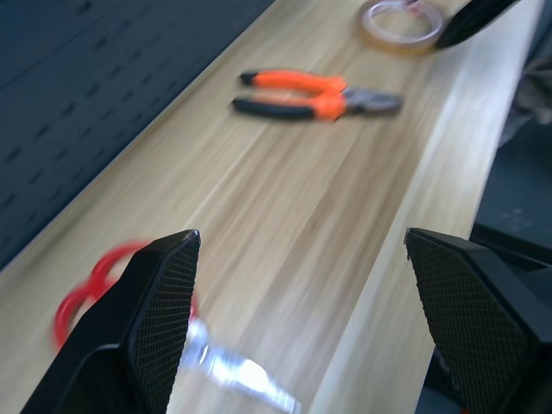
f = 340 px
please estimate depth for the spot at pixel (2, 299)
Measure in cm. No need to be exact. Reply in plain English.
The camera sees the spot at pixel (2, 299) at a depth of 24 centimeters.
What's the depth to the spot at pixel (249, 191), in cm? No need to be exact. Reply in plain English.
The estimated depth of the spot at pixel (249, 191) from the camera is 28 centimeters.
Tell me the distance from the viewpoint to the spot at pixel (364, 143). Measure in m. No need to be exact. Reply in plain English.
The spot at pixel (364, 143) appears at a camera distance of 0.31 meters.
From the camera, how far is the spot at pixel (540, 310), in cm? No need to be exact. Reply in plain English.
The spot at pixel (540, 310) lies at roughly 6 centimeters from the camera.
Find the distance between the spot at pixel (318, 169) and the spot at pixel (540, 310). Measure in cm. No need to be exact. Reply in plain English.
Straight-line distance, the spot at pixel (318, 169) to the spot at pixel (540, 310): 24 centimeters.
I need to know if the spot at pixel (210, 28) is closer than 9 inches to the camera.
nope
